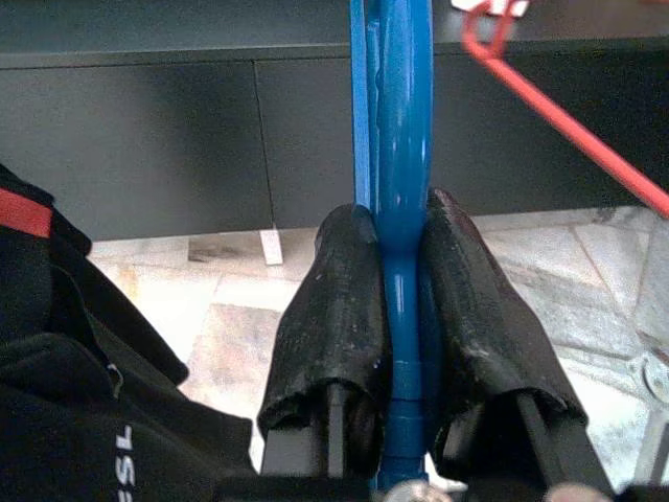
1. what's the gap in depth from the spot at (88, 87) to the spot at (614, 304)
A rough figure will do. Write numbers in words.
forty-six centimetres
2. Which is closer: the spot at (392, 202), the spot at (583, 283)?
the spot at (392, 202)
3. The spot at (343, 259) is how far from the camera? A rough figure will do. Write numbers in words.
seven centimetres
